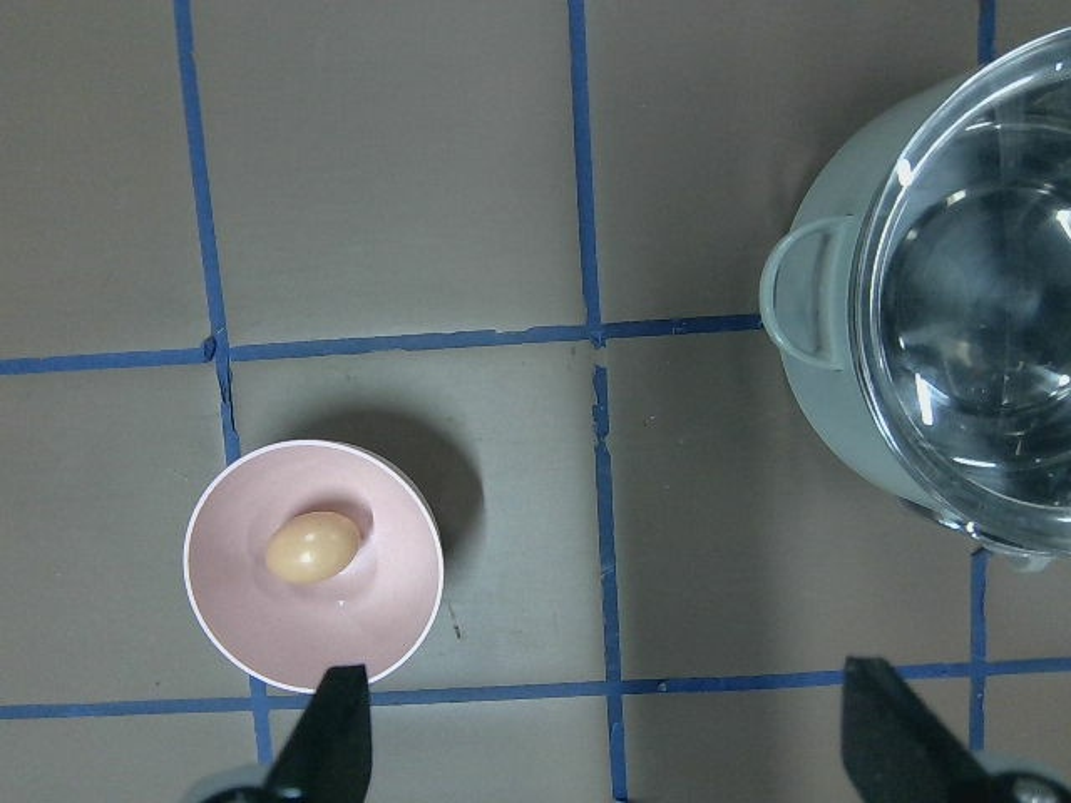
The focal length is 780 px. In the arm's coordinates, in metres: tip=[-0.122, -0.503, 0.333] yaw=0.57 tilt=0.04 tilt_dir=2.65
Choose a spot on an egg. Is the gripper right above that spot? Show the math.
Egg: pixel (313, 546)
Spot straight below the gripper: (573, 451)
Error right in the image ≈ -0.159 m
Error up in the image ≈ -0.050 m
Image right, in the arm's axes = (cos(yaw), sin(yaw)) = (cos(0.57), sin(0.57)) = (0.842, 0.540)
Image up, in the arm's axes = (-sin(yaw), cos(yaw)) = (-0.540, 0.842)
Move = error right × image right + error up × image up = -0.159 × (0.842, 0.540) + (-0.050) × (-0.540, 0.842) = (-0.107, -0.128) m
Target = tip + move = (-0.122, -0.503) + (-0.107, -0.128) = (-0.229, -0.631) m
Length of the move = √((-0.107)² + (-0.128)²) = 0.167 m
Lined up (within 0.02 m)? 0.167 ≥ 0.02, so no
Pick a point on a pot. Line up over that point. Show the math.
Pot: pixel (827, 383)
Spot straight below the gripper: (573, 451)
Error right in the image ≈ 0.129 m
Error up in the image ≈ 0.047 m
Image right, in the arm's axes = (cos(yaw), sin(yaw)) = (cos(0.57), sin(0.57)) = (0.842, 0.540)
Image up, in the arm's axes = (-sin(yaw), cos(yaw)) = (-0.540, 0.842)
Move = error right × image right + error up × image up = 0.129 × (0.842, 0.540) + 0.047 × (-0.540, 0.842) = (0.083, 0.109) m
Target = tip + move = (-0.122, -0.503) + (0.083, 0.109) = (-0.039, -0.394) m
Length of the move = √(0.083² + 0.109²) = 0.137 m
Lined up to begin with (within 0.02 m)? 0.137 ≥ 0.02, so no
